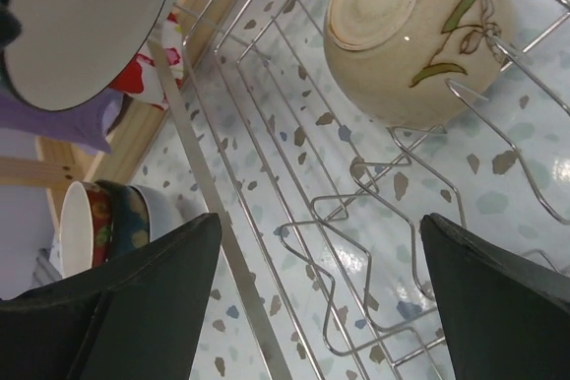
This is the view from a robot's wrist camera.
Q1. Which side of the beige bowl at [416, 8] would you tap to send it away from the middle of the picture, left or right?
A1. Left

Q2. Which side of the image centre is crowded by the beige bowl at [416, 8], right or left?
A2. Right

